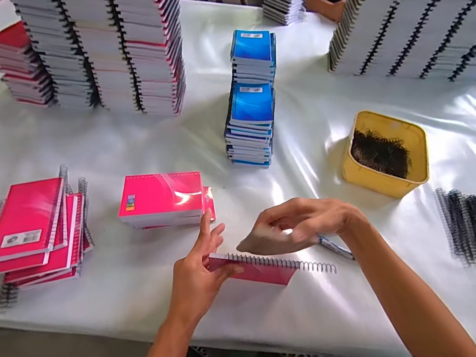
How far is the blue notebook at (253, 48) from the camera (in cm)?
55.6
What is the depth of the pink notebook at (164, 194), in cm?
42.4
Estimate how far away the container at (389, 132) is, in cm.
56.5
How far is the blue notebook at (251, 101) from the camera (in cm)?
52.2
